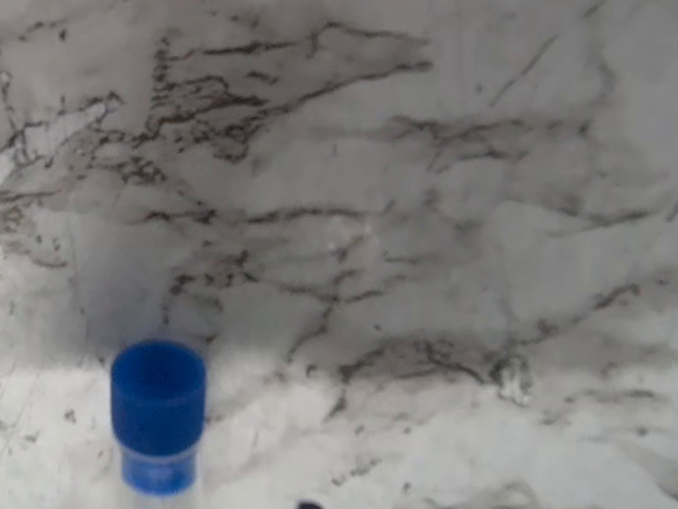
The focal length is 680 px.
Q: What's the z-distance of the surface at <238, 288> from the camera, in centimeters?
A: 11.2
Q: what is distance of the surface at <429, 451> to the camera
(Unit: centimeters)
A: 13.5
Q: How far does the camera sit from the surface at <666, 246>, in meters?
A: 0.126
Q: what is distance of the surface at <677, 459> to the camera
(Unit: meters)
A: 0.146
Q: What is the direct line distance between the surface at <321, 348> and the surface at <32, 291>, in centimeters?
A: 4.9
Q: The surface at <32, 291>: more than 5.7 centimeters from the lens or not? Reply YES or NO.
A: YES
